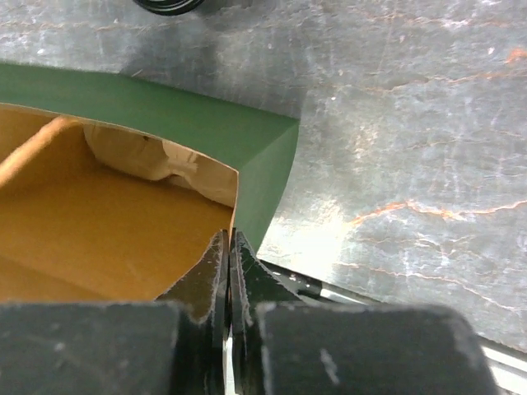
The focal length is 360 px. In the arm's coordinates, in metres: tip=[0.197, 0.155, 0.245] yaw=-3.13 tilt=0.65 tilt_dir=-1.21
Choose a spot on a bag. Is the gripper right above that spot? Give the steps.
Bag: at (161, 169)
Where the gripper would land: (288, 157)
Offset right in the image ≈ -0.136 m
Offset up in the image ≈ -0.018 m
Image right, in the arm's axes = (cos(yaw), sin(yaw)) = (cos(-3.13), sin(-3.13)) = (-1.000, -0.012)
Image up, in the arm's axes = (-sin(yaw), cos(yaw)) = (0.012, -1.000)
Move = offset right × image right + offset up × image up = -0.136 × (-1.000, -0.012) + (-0.018) × (0.012, -1.000) = (0.136, 0.020) m
Goal = tip + move = (0.197, 0.155) + (0.136, 0.020) = (0.333, 0.175) m
Length of the move = √(0.136² + 0.020²) = 0.137 m
Lined up (within 0.02 m)? 0.137 ≥ 0.02, so no
